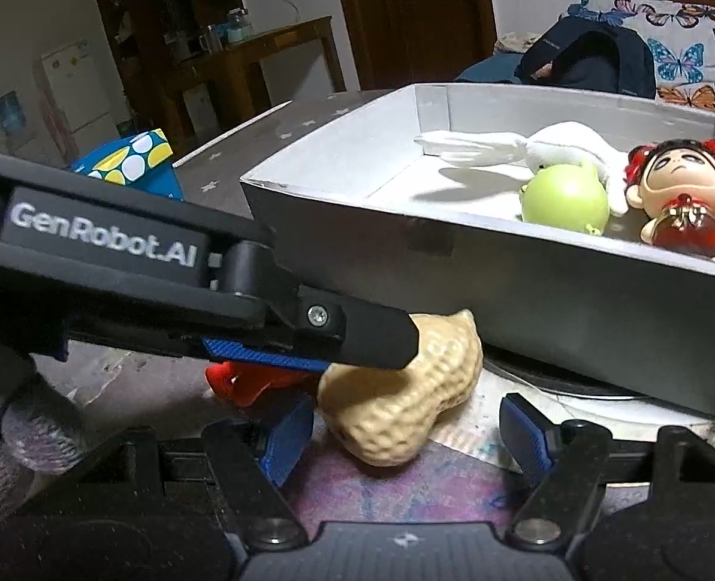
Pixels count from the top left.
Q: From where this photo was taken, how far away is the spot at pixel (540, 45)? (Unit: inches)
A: approx. 38.5 in
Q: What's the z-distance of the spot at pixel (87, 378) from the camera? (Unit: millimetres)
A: approx. 262 mm
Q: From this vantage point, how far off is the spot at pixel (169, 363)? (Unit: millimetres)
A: approx. 253 mm
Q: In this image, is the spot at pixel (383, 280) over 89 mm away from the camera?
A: yes
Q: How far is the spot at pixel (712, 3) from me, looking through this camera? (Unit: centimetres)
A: approx. 117.1 cm
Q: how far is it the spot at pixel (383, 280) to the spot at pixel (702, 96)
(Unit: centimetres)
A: approx. 147.7 cm
